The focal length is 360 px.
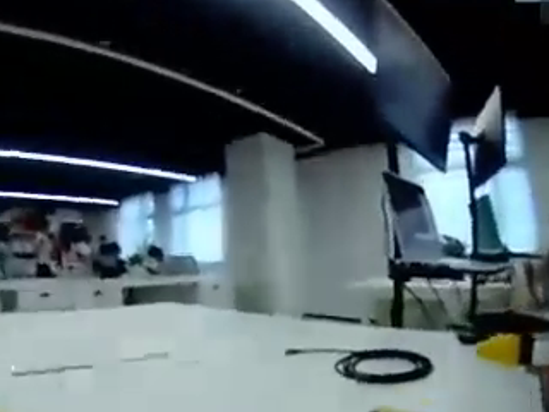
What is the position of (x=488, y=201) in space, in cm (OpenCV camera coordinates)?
(100.9, -5.4, 147.3)

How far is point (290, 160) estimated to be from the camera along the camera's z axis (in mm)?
5491

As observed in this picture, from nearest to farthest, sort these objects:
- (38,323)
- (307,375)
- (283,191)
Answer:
(307,375) → (38,323) → (283,191)

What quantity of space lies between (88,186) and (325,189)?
4094 mm

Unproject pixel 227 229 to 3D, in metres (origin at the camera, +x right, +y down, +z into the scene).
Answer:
(-0.692, 0.339, 5.272)

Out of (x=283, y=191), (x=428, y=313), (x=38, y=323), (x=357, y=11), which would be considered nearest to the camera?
(x=38, y=323)

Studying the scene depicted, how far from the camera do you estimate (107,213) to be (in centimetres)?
623.7

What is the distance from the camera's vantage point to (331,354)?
590mm

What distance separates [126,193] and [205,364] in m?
6.479

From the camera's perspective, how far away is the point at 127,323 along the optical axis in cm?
84.6

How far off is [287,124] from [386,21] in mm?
3936

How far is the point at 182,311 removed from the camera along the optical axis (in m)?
1.092

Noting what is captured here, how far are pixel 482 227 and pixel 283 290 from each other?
3.627m

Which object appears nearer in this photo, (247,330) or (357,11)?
(247,330)

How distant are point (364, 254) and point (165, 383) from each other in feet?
16.140

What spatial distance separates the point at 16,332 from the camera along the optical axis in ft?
2.017

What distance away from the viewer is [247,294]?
4.875m

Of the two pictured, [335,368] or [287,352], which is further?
[287,352]

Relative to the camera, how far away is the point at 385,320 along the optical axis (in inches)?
84.26

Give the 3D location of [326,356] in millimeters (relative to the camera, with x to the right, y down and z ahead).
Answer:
(99, 250, 579)

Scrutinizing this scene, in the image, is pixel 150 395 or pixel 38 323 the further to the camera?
pixel 38 323

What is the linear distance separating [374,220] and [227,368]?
4843 millimetres

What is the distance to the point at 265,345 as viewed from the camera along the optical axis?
663 millimetres
